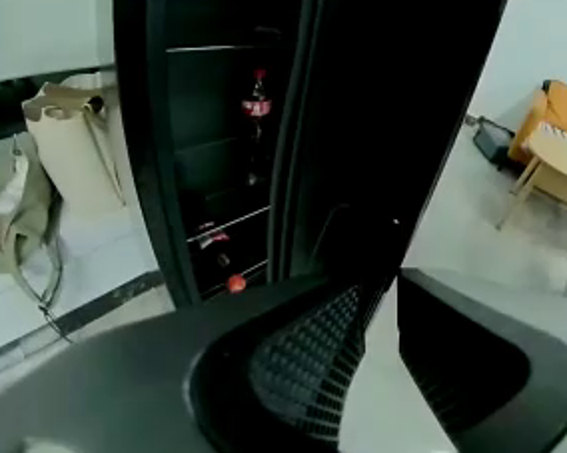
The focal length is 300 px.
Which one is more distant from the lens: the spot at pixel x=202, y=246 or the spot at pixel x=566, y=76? The spot at pixel x=566, y=76
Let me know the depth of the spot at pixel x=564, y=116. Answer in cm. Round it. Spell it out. One hundred thirty-seven centimetres
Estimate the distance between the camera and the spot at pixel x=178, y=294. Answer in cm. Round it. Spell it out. Thirty-seven centimetres
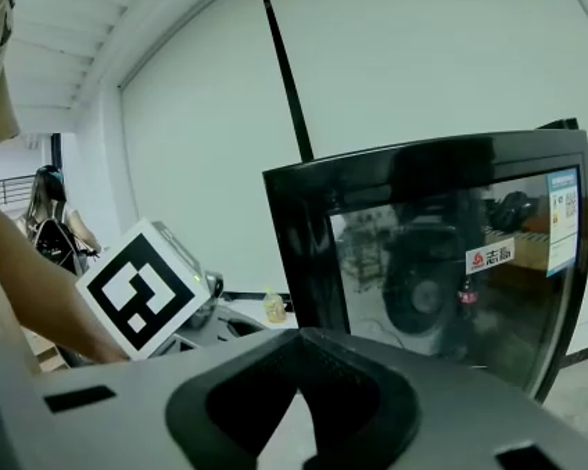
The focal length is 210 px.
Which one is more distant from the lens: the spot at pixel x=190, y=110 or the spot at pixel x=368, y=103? The spot at pixel x=190, y=110
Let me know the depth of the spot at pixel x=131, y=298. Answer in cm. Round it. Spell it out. Twelve centimetres
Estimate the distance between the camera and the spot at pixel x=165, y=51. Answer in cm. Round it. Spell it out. One hundred eighteen centimetres
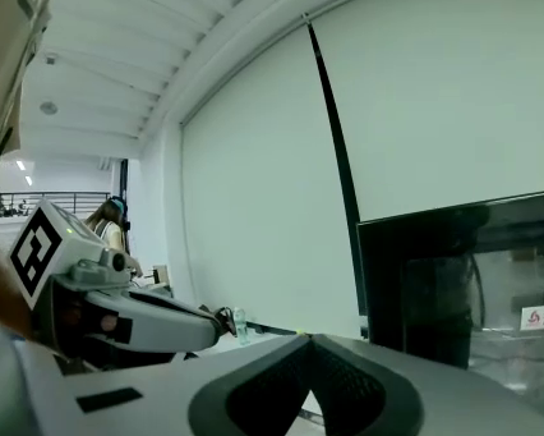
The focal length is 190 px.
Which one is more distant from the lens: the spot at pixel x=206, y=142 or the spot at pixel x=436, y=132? The spot at pixel x=206, y=142
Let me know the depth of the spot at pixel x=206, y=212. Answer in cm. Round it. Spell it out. One hundred sixty-nine centimetres
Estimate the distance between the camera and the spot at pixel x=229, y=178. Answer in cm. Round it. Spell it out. One hundred forty-seven centimetres
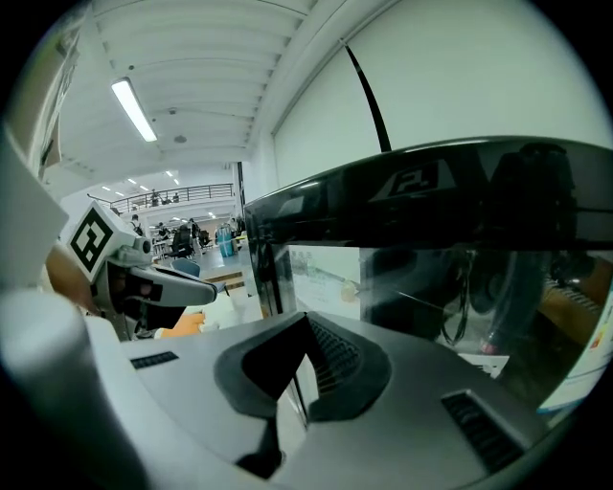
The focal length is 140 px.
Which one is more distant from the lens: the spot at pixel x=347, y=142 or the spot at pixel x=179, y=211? The spot at pixel x=179, y=211
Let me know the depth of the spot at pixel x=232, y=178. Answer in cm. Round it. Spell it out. Six hundred fifty-three centimetres
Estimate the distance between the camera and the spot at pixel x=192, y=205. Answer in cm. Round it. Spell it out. Five hundred ninety-three centimetres
